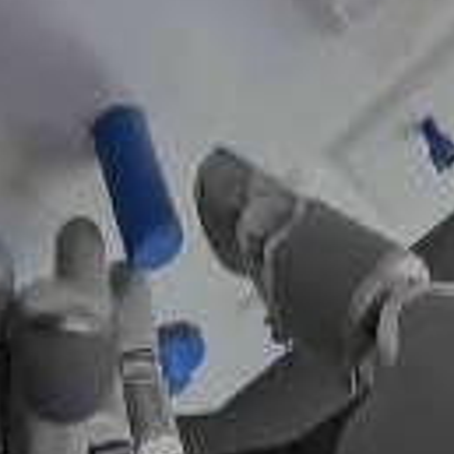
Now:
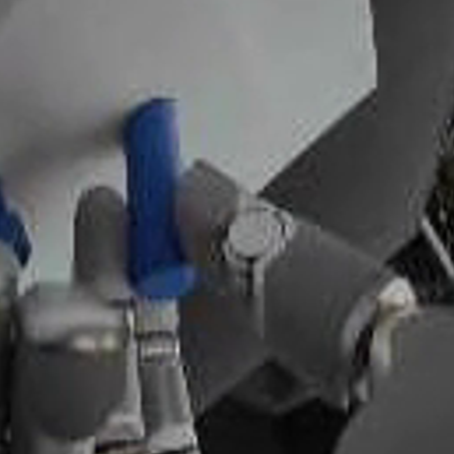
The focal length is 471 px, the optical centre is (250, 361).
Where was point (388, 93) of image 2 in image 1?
out of view
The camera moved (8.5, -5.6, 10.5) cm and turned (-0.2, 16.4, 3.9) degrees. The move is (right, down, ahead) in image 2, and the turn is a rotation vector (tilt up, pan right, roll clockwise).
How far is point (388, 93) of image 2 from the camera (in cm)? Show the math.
Match in image 1: out of view, so can't triangulate
Estimated depth ≈ 22.7 cm
